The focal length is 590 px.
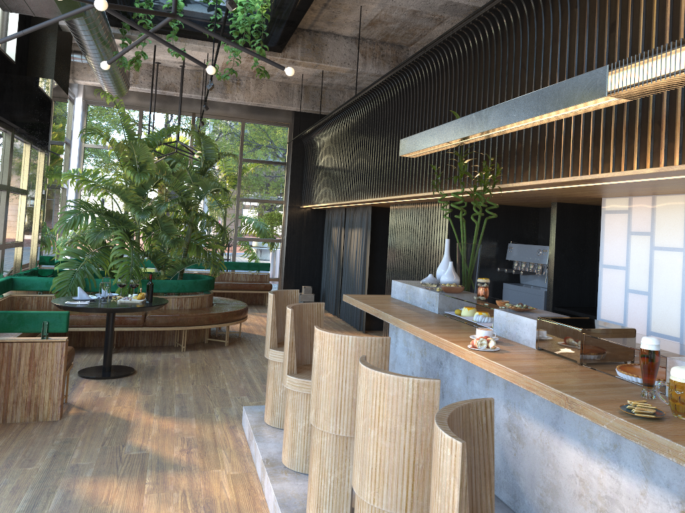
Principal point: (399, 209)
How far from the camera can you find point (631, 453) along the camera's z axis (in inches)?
96.8

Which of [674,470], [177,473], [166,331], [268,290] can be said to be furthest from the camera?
[268,290]

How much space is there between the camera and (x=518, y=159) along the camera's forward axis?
459 cm

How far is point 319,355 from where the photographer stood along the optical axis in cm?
296

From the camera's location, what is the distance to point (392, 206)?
342 inches

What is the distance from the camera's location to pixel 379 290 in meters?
9.74

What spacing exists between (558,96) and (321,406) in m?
1.99

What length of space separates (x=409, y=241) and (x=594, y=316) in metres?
3.08

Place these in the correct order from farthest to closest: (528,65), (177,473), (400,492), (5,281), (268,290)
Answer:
(268,290) → (5,281) → (528,65) → (177,473) → (400,492)

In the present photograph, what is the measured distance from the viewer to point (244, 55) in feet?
27.2

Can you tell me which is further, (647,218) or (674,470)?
(647,218)

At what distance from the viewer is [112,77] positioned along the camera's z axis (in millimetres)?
8106

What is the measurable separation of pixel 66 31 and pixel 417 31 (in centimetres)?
468

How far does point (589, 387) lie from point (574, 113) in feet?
4.79

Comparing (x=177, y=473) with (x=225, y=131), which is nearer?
(x=177, y=473)

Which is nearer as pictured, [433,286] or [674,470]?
[674,470]

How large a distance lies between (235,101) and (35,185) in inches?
186

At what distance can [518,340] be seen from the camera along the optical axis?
3.31 meters

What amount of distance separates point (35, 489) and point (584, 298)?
16.1ft

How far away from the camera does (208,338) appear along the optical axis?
7938mm

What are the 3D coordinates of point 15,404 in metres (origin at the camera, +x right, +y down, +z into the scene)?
(-2.95, 1.51, 4.57)

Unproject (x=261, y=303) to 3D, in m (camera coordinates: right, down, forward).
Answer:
(-2.82, 1.94, 12.15)

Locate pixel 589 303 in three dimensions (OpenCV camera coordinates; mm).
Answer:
(1990, 988, 6200)
